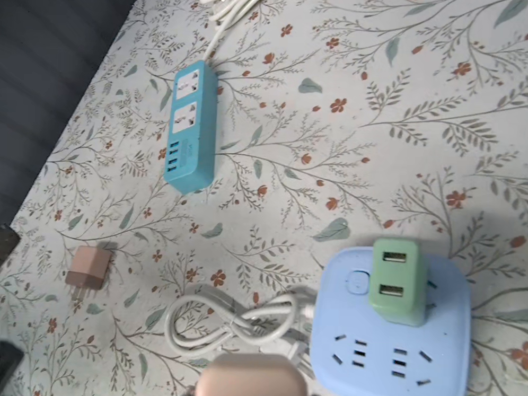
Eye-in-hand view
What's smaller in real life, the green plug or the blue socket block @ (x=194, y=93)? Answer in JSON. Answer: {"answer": "green plug"}
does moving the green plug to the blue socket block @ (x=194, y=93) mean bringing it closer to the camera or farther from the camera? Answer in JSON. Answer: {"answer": "farther"}
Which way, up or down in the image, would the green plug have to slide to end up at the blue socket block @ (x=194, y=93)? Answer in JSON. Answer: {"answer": "up"}
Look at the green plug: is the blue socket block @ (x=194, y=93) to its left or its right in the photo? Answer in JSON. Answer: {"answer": "left"}
